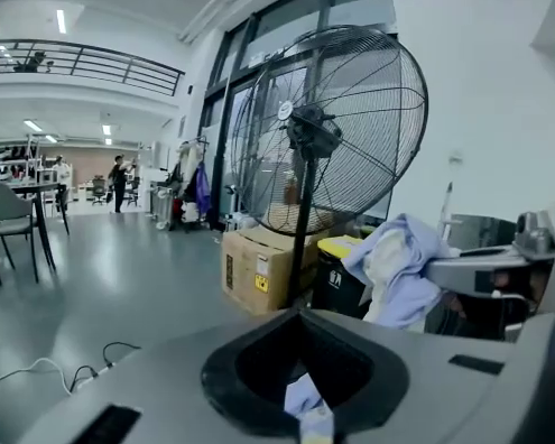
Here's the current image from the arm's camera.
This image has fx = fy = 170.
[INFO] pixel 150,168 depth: 370 centimeters
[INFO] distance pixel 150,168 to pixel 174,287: 392 centimeters
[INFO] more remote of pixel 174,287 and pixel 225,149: pixel 225,149
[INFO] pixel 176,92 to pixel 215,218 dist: 376 centimeters
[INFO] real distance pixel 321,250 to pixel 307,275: 34 centimeters
